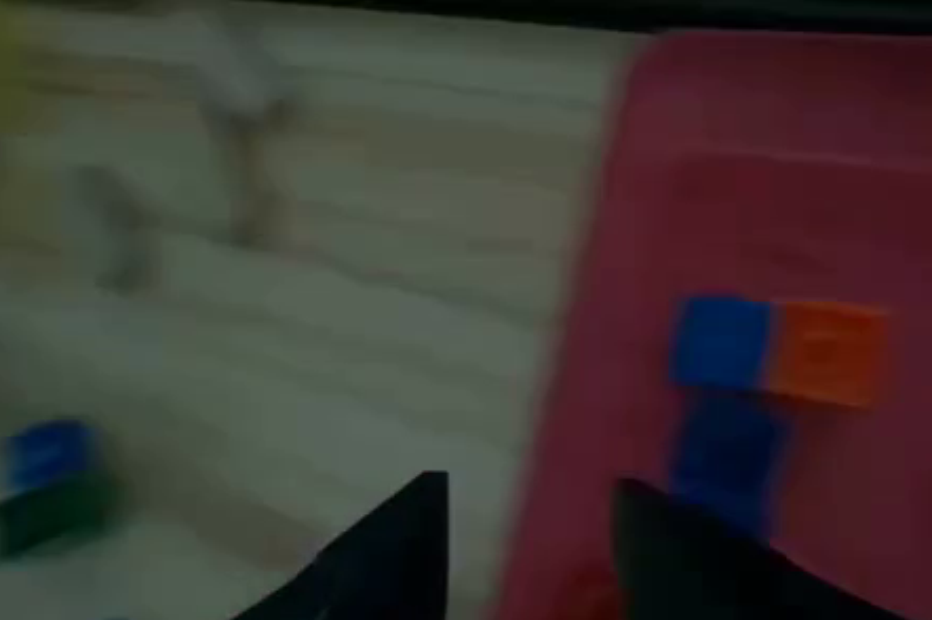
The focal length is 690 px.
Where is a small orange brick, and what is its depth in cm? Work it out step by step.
Pixel: (829, 336)
Edge pixels: (819, 399), (832, 305)
Size in the image = sqrt((832 - 819)^2 + (399 - 305)^2) = 95 px
Real size: about 3.2 cm
Depth = focal length * real size / size in the image = 690 * 3.2 / 95 = 23.2 cm
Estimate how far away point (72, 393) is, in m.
0.374
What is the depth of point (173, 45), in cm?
37.7
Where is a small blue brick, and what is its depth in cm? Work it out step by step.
Pixel: (726, 323)
Edge pixels: (676, 338), (766, 345)
Size in the image = sqrt((766 - 676)^2 + (345 - 338)^2) = 90 px
Real size: about 3.0 cm
Depth = focal length * real size / size in the image = 690 * 3.0 / 90 = 23.0 cm
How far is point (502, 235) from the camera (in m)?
0.298
